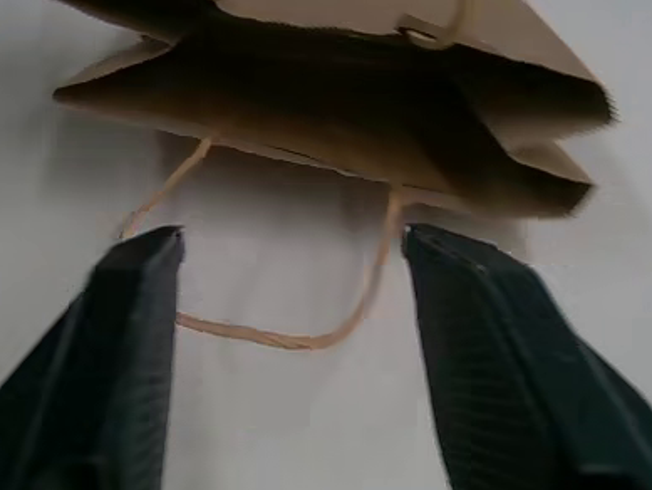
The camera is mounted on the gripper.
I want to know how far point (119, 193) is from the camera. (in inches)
9.6
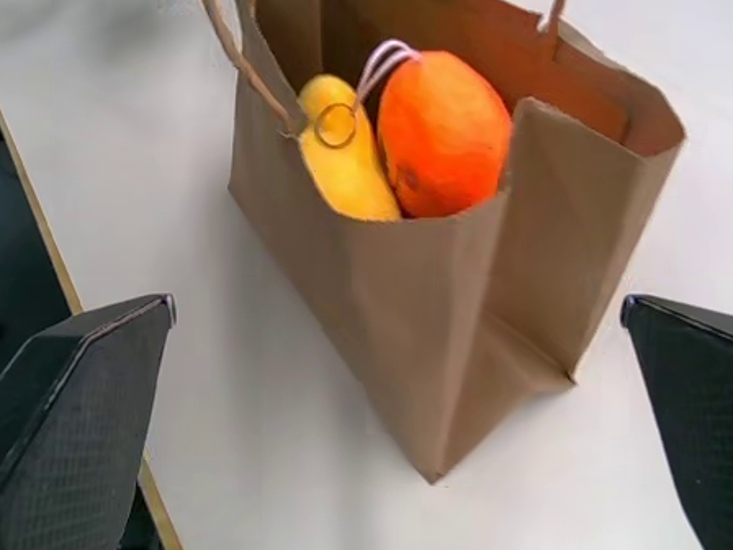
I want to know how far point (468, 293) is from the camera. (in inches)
7.1
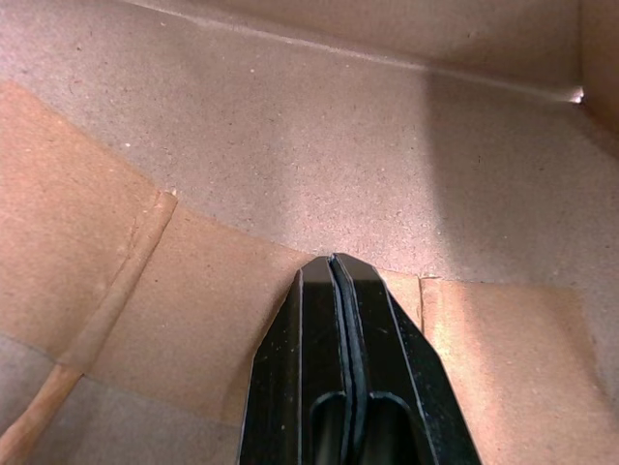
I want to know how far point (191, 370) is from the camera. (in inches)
3.3
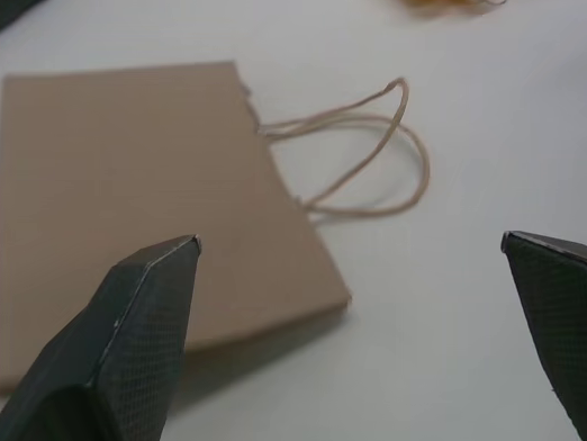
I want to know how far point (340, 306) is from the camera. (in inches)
6.9
